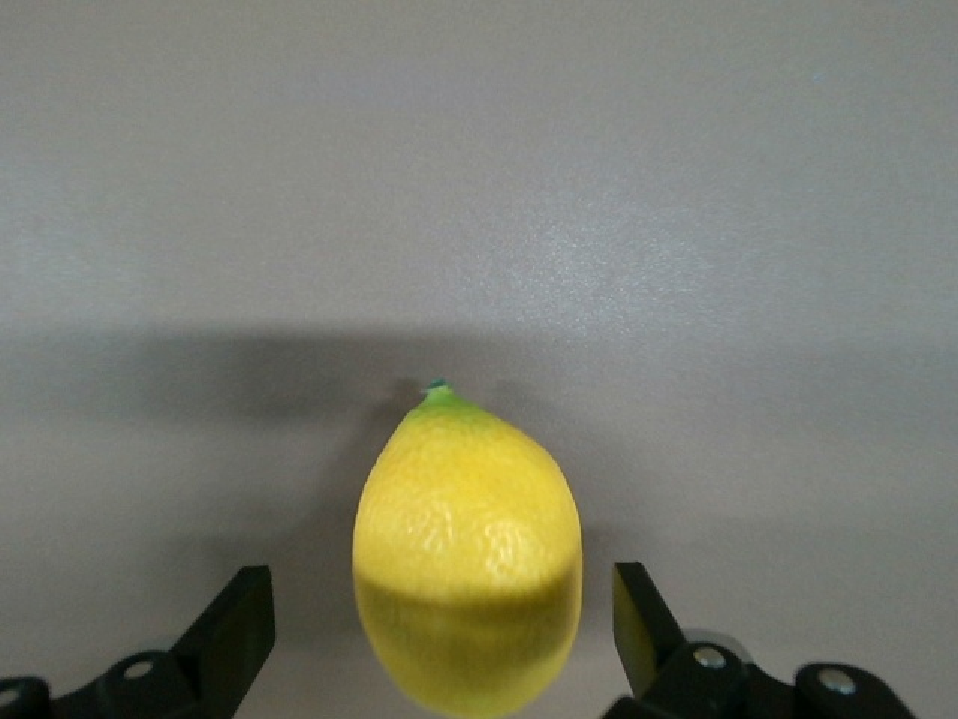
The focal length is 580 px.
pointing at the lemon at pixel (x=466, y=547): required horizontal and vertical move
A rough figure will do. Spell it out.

One centimetre right; two centimetres up.

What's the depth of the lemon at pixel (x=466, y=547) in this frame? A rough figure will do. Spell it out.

Thirteen centimetres.

